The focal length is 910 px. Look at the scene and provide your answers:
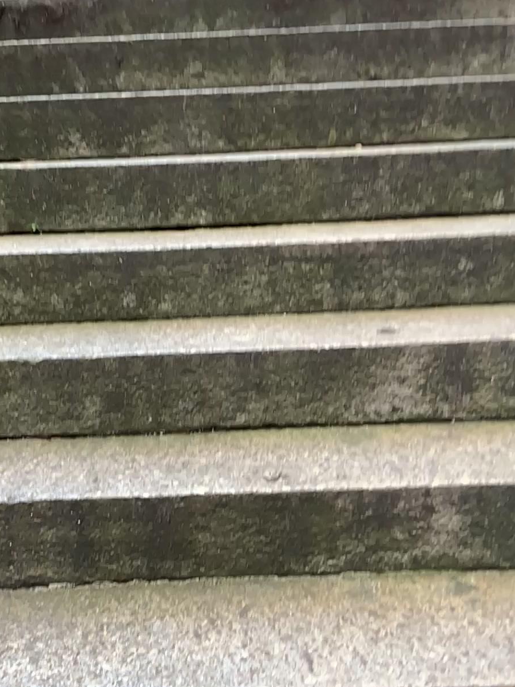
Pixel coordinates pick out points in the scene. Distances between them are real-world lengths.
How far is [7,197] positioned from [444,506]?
56.0 inches

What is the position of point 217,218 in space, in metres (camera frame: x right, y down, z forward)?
(-0.10, -0.31, 2.34)

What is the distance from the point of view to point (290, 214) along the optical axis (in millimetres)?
2356

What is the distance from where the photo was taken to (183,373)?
1.77 metres

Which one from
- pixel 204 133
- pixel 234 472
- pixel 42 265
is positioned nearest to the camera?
pixel 234 472

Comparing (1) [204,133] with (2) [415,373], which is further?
(1) [204,133]

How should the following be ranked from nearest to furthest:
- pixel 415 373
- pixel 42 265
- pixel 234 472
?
1. pixel 234 472
2. pixel 415 373
3. pixel 42 265

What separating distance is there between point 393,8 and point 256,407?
1.76 m

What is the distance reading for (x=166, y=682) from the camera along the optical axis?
1.25 meters

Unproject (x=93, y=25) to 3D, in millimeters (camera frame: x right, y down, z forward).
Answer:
(-522, -1005, 2960)

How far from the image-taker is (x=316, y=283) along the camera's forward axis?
212cm

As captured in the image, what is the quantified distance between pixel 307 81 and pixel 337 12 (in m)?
0.36

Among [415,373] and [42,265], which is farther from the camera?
[42,265]

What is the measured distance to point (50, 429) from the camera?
1764 millimetres

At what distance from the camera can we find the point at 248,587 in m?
1.50

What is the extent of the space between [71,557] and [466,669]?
66 centimetres

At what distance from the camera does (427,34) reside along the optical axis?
2900 mm

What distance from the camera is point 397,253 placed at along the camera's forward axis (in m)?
2.22

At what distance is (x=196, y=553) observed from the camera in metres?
1.52

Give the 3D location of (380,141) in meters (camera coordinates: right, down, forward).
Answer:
(0.34, -0.56, 2.59)

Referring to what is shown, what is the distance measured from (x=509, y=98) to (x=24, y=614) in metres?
2.03

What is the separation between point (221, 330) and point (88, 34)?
1.44m
